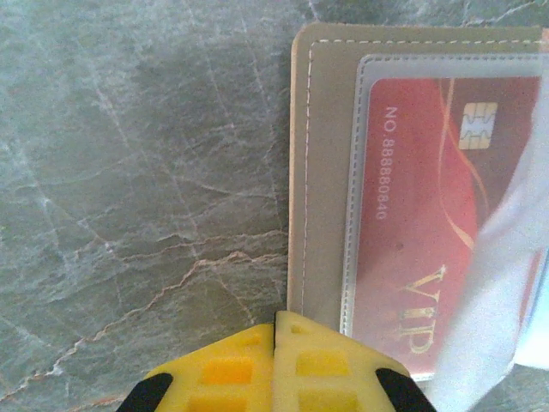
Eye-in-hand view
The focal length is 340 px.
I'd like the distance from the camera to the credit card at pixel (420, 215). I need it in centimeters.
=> 8.5 centimeters
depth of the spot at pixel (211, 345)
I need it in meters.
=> 0.075 meters
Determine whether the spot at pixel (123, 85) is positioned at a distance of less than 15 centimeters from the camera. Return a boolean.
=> True
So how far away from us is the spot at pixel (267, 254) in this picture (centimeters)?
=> 9.1 centimeters
